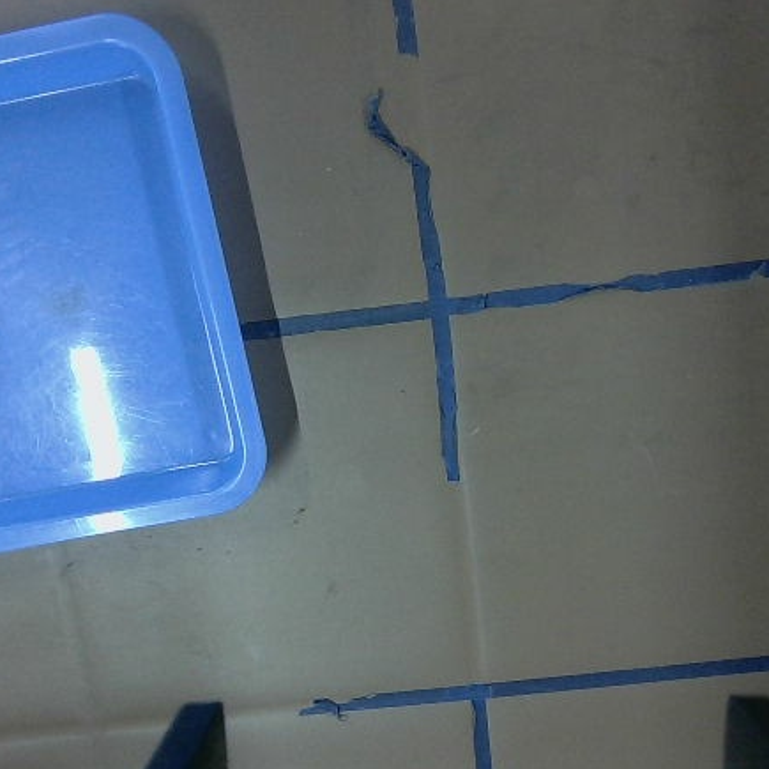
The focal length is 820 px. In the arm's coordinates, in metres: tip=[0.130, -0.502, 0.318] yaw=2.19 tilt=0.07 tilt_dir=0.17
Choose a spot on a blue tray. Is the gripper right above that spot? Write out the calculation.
Blue tray: at (46, 386)
Spot straight below the gripper: (448, 436)
Gap right in the picture ≈ -0.233 m
Gap up in the picture ≈ 0.033 m
Picture right, in the arm's axes = (cos(yaw), sin(yaw)) = (cos(2.19), sin(2.19)) = (-0.580, 0.814)
Picture up, in the arm's axes = (-sin(yaw), cos(yaw)) = (-0.814, -0.580)
Move = gap right × picture right + gap up × picture up = -0.233 × (-0.580, 0.814) + 0.033 × (-0.814, -0.580) = (0.108, -0.209) m
Target = tip + move = (0.130, -0.502) + (0.108, -0.209) = (0.238, -0.711) m
Length of the move = √(0.108² + (-0.209)²) = 0.235 m
Lined up (within 0.02 m)? 0.235 ≥ 0.02, so no
